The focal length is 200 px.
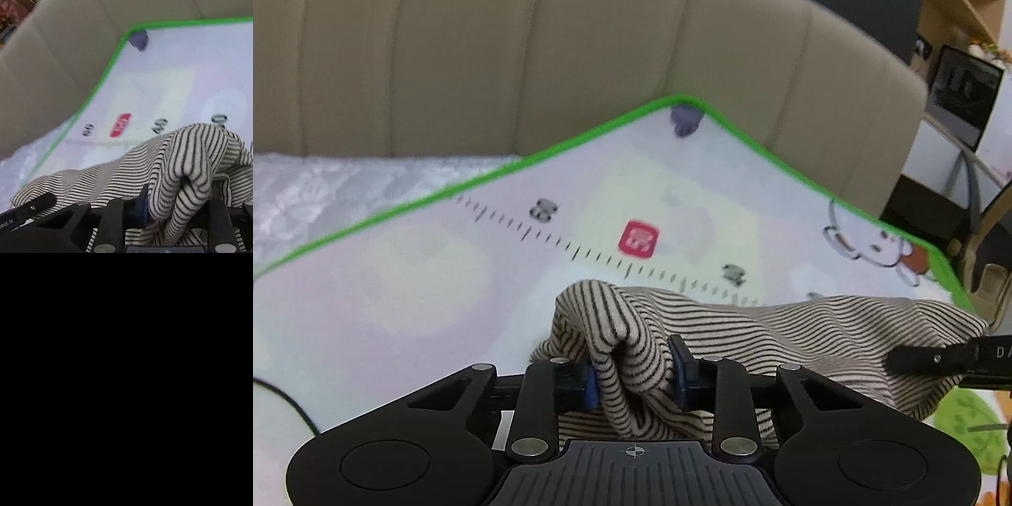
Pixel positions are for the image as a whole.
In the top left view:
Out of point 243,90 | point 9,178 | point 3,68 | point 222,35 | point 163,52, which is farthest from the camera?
point 9,178

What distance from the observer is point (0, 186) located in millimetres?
691

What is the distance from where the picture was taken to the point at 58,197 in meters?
0.222

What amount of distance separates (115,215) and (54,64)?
1.768 ft

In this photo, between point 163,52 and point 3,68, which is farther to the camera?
point 3,68

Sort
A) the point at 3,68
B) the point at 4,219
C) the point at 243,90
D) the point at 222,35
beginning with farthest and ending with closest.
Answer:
the point at 3,68 > the point at 222,35 > the point at 243,90 > the point at 4,219

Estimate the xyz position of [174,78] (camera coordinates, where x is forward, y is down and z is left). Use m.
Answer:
(0.374, -0.091, -0.088)

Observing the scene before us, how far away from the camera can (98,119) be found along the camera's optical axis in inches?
18.07

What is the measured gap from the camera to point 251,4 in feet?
1.027

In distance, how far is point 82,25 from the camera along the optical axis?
446mm

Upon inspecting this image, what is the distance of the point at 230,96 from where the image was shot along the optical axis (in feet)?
0.877

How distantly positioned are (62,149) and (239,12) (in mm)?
499

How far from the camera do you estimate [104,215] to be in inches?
3.09

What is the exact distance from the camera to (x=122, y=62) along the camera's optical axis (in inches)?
18.16

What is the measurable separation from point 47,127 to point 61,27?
36.5cm

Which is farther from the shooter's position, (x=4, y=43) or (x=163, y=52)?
(x=4, y=43)

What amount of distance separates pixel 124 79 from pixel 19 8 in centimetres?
69.5

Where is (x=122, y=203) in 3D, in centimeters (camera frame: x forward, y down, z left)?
(8.9, 3.4, 0.3)

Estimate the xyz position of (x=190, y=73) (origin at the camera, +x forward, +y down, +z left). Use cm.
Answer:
(35.6, -10.0, -11.4)

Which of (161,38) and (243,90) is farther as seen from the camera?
(161,38)

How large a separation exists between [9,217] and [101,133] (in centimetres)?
27.4

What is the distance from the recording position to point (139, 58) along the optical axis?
44.0cm
